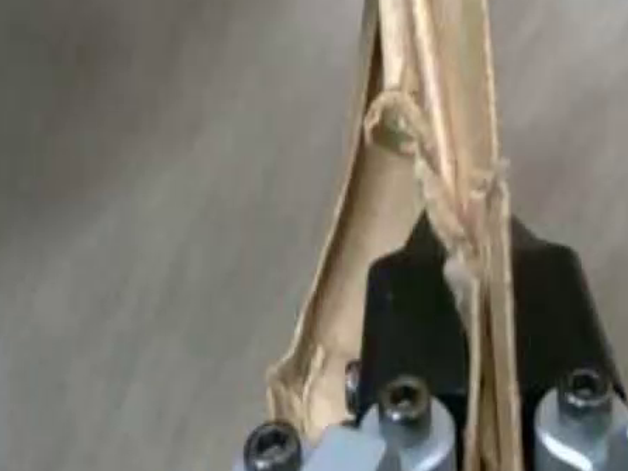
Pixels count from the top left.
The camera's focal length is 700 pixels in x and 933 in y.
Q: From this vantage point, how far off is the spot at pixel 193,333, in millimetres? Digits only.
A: 264
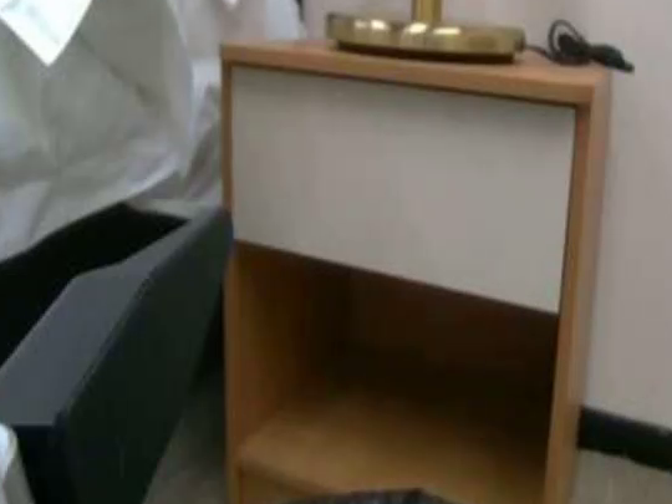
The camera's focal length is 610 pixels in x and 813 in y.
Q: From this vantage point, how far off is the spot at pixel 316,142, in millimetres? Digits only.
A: 633
